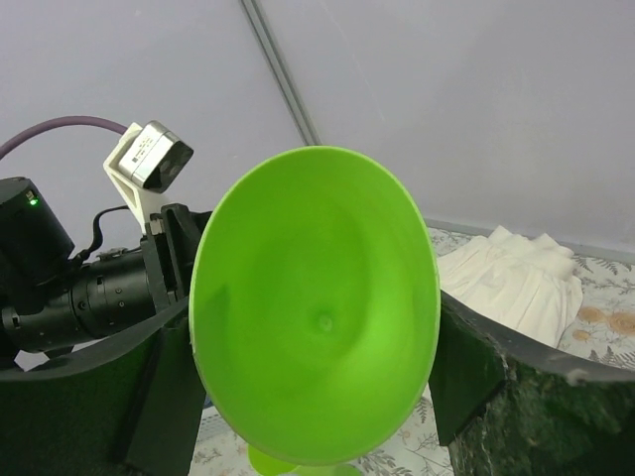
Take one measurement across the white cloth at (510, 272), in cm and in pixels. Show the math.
True size ≈ 19.6 cm
Edge pixels: (461, 248), (579, 307)
Size in the image = √((579 - 461)² + (307 - 248)²) = 132 px
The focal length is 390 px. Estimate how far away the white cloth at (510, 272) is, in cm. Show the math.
Depth = focal length · true size / size in the image = 390 · 19.6 / 132 = 57.9 cm
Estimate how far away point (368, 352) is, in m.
0.138
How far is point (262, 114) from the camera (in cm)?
86.2
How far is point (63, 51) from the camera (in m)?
0.616
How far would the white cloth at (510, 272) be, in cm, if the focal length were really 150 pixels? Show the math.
Depth = focal length · true size / size in the image = 150 · 19.6 / 132 = 22.3 cm
